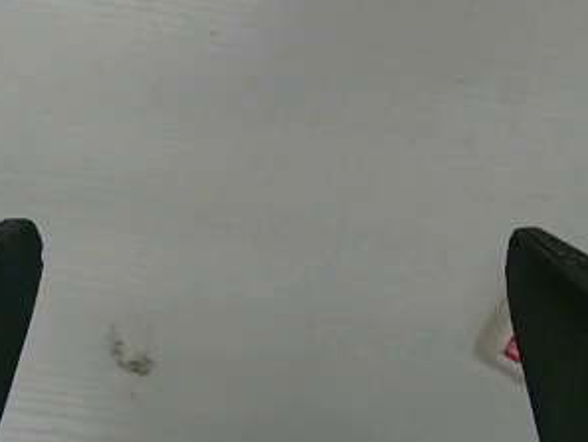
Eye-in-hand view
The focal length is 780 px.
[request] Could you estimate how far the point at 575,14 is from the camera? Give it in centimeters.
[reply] 31.7 centimeters
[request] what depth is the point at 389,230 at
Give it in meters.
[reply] 0.313 meters
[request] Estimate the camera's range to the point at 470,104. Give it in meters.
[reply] 0.313 meters
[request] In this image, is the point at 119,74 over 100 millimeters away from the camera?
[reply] Yes
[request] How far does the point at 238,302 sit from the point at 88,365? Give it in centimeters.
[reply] 6.1 centimeters
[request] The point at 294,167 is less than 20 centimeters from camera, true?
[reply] No
